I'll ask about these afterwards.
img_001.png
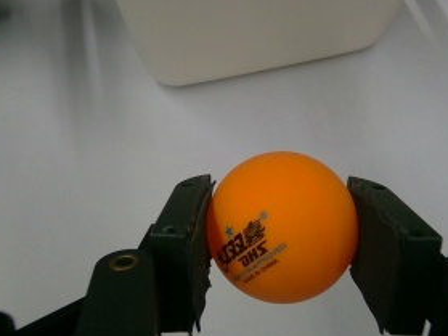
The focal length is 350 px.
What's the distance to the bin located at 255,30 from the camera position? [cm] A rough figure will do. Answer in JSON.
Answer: {"result_cm": 28}
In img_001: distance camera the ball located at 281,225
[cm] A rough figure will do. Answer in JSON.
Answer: {"result_cm": 8}
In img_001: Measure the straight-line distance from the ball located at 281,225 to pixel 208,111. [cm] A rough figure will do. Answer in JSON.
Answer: {"result_cm": 27}
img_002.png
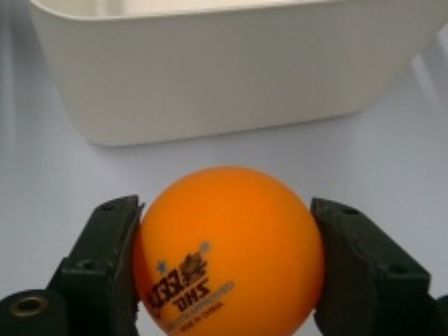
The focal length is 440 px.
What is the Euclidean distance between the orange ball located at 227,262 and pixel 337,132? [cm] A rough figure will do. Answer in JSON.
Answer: {"result_cm": 31}
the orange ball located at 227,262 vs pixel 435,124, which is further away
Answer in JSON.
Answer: {"result": "pixel 435,124"}
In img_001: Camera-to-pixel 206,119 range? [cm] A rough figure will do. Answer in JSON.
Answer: {"result_cm": 33}
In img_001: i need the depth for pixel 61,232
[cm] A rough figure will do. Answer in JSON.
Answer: {"result_cm": 29}
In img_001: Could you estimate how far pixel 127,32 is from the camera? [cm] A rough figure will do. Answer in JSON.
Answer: {"result_cm": 37}
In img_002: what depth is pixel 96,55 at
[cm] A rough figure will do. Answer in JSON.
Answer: {"result_cm": 22}
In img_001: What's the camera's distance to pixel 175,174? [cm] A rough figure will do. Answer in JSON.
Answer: {"result_cm": 31}
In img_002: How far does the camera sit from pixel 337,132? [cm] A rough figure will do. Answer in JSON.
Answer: {"result_cm": 38}
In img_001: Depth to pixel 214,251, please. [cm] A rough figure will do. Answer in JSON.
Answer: {"result_cm": 9}
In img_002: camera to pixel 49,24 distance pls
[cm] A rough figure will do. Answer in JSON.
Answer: {"result_cm": 20}
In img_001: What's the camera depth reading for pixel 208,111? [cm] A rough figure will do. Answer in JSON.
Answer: {"result_cm": 33}
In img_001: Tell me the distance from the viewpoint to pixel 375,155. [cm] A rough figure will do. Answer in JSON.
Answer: {"result_cm": 32}
